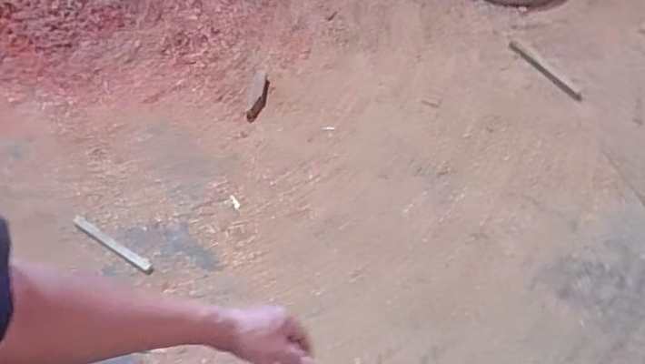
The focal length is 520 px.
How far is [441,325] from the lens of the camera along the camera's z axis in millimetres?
1438

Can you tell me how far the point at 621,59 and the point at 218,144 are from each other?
161.3 centimetres

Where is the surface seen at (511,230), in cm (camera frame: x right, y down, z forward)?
(59.1, 15.2, 162.8)

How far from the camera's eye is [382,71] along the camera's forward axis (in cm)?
193.5

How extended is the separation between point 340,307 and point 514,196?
0.691m

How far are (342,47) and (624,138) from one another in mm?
1073

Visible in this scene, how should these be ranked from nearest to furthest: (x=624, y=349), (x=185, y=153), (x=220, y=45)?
(x=624, y=349), (x=185, y=153), (x=220, y=45)

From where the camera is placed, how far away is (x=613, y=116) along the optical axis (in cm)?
190.4

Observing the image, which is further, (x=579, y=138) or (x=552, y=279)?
(x=579, y=138)

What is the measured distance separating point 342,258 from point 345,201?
0.196 metres

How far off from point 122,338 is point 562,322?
1.332 m

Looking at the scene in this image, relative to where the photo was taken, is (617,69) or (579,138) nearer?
(579,138)

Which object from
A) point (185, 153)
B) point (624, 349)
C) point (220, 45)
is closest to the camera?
point (624, 349)

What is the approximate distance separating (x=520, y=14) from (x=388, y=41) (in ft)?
1.980

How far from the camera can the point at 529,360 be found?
1.409 m

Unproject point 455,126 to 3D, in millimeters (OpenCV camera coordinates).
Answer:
(469, -197, 1839)

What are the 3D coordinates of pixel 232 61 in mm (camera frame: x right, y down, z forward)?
(-337, -449, 1947)

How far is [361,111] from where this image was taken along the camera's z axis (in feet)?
5.970

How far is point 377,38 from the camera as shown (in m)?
2.041

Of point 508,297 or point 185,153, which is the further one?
point 185,153

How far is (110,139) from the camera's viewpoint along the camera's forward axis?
172.6 cm

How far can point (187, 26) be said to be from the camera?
2.020m

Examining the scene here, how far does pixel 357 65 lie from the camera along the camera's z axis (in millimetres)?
1957
